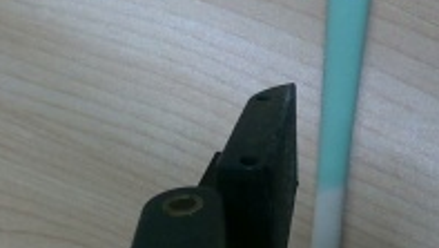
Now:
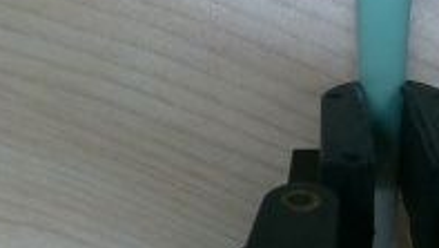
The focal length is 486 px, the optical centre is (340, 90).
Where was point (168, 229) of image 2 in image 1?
hidden
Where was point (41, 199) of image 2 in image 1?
[80, 221]
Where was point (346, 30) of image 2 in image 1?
[312, 103]
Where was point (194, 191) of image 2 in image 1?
hidden
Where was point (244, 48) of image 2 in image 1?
[240, 113]
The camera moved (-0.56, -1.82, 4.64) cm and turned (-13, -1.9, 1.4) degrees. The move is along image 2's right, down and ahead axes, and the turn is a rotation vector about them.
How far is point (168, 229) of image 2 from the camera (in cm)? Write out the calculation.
Same point in image 1: hidden, so can't triangulate
Depth ~ 11.4 cm
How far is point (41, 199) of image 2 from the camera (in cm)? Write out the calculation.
Same point in image 1: (80, 221)
Lens distortion: small
Corrected for the turn = (80, 221) rotated by (13, 1.9, -1.4) degrees = (111, 112)
Parallax in y = 112 - 199 = -87 px
Pixels from centre = 112 - 90 = 22 px
Depth = (focal length * move down - pixels from centre * move ahead) / parallax = (486 * (-1.82) - 22 * 4.64) / (-87) = (-884.52 - 102.08) / (-87) = -986.6 / (-87) = 11.3 cm
